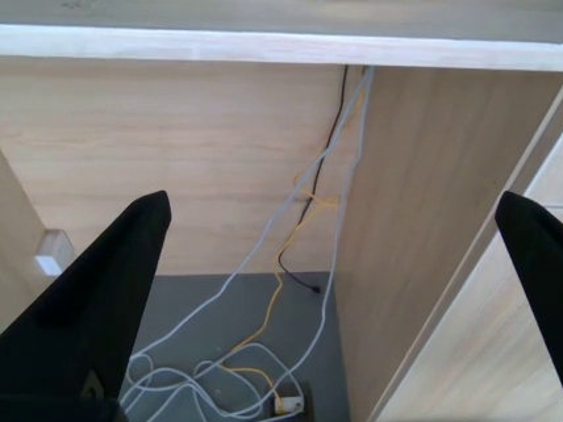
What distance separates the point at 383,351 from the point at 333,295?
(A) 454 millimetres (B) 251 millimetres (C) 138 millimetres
(A) 454 millimetres
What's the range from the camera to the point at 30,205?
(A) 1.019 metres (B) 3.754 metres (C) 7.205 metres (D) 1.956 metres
(A) 1.019 metres
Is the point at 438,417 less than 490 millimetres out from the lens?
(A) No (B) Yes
(A) No
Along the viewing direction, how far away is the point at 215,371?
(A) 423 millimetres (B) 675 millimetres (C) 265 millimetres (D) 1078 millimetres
(D) 1078 millimetres
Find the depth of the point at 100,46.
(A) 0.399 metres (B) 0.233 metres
(B) 0.233 metres
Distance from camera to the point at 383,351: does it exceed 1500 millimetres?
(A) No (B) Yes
(A) No
